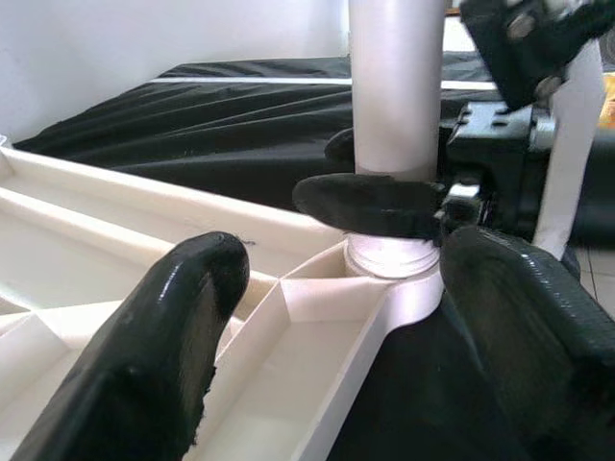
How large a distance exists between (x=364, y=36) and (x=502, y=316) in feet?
0.389

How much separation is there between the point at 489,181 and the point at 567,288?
0.077m

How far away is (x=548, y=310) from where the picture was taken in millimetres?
61

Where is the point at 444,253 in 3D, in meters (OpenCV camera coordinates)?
(0.036, 0.006, 0.099)

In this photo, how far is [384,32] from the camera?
140mm

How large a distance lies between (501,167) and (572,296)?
0.249ft

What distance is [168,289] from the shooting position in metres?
0.066

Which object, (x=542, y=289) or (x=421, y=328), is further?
(x=421, y=328)

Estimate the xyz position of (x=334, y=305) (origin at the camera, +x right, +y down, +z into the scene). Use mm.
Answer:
(15, 42, 208)

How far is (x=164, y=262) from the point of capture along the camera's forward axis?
0.249 ft

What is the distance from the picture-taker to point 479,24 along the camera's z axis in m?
0.109

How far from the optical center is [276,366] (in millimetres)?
199

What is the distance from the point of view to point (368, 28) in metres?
0.143

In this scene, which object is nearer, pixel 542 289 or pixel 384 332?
pixel 542 289

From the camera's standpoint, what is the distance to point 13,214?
14.57 inches

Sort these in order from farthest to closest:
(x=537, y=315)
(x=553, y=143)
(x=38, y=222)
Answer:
(x=38, y=222) > (x=553, y=143) > (x=537, y=315)

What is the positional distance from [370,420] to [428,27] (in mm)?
171

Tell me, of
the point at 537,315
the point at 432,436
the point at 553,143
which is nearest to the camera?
the point at 537,315

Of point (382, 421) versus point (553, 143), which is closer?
point (553, 143)

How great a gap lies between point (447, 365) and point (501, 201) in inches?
4.09

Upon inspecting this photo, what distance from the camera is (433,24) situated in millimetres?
137

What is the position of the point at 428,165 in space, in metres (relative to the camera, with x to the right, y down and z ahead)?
(0.052, -0.027, 0.163)

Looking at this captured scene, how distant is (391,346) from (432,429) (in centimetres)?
4.7
